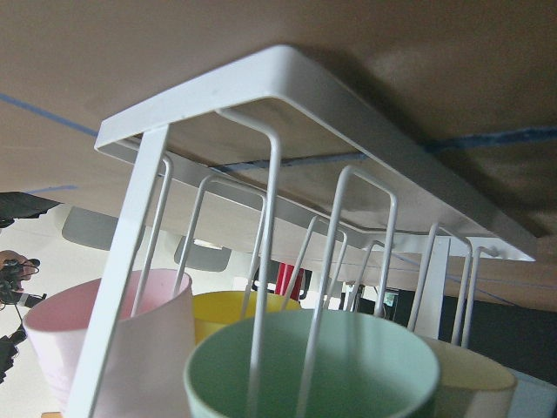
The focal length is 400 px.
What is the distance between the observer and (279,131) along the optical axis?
164 millimetres

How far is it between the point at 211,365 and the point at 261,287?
3.6cm

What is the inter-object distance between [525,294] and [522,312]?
0.297 m

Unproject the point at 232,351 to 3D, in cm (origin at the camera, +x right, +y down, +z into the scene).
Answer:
(-1.8, 5.4, 15.6)

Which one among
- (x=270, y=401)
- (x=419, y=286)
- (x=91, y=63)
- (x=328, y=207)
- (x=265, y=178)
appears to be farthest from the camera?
(x=328, y=207)

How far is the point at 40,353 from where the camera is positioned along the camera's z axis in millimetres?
171

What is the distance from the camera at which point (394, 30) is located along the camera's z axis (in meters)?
0.093

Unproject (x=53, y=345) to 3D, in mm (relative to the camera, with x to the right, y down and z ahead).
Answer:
(-92, 54, 164)

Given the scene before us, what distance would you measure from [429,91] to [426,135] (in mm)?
30

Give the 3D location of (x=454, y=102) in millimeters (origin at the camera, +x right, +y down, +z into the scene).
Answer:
(51, -32, 117)

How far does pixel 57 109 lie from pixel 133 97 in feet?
0.185

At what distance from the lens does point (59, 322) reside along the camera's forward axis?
7.92 inches

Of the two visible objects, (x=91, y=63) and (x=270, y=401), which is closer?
(x=91, y=63)

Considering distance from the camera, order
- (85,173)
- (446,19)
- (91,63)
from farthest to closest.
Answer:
1. (85,173)
2. (91,63)
3. (446,19)

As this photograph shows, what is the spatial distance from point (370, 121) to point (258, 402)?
0.384ft

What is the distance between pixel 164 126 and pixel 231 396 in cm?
10.1

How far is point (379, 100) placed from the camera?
4.94 inches

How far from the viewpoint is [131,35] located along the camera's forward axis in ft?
0.382

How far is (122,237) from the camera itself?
0.142 meters

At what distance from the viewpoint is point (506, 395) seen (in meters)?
0.151

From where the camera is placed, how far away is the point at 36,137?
0.250 m

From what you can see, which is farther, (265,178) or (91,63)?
(265,178)

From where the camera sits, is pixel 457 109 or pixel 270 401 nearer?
pixel 457 109
